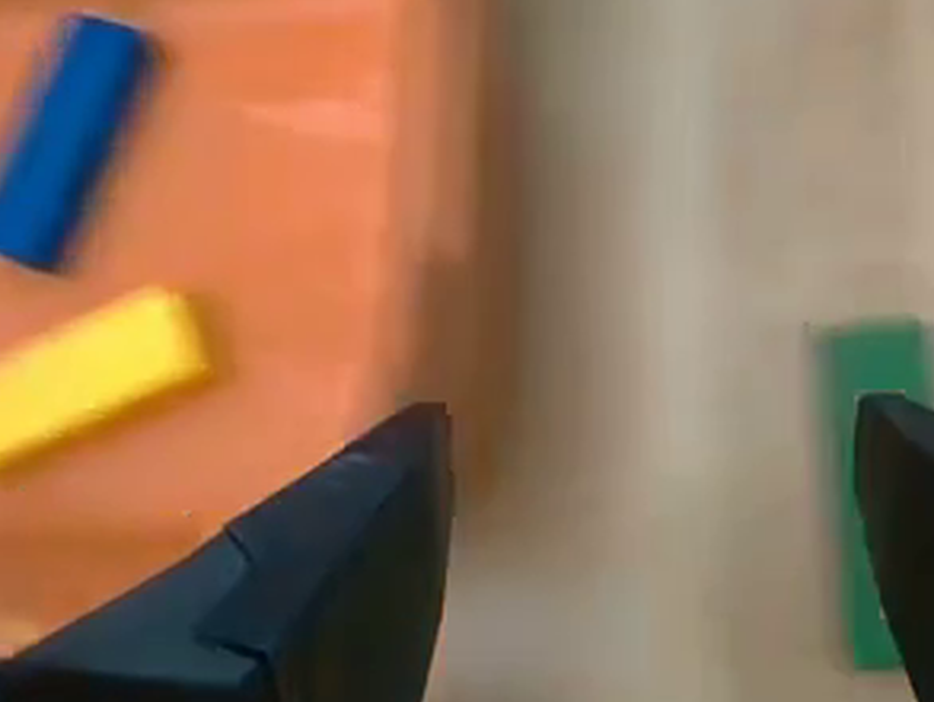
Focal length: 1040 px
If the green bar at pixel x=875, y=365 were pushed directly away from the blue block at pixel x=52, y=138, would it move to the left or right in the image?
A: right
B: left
A: right
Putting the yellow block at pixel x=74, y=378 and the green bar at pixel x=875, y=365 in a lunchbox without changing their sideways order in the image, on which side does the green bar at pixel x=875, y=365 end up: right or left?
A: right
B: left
A: right
